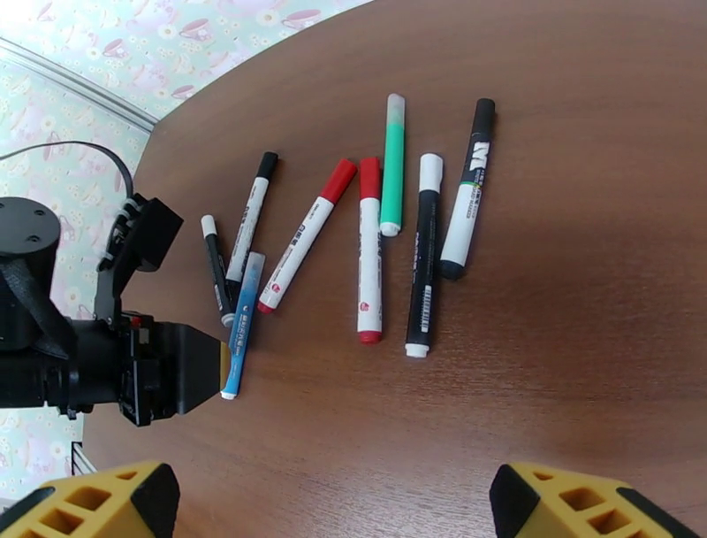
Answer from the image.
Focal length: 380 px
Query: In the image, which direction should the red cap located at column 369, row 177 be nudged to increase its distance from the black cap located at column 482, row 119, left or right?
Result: Left
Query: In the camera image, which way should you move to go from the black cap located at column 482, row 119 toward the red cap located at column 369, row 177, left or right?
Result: Left
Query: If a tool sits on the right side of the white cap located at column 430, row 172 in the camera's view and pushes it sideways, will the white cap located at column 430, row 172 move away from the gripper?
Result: No
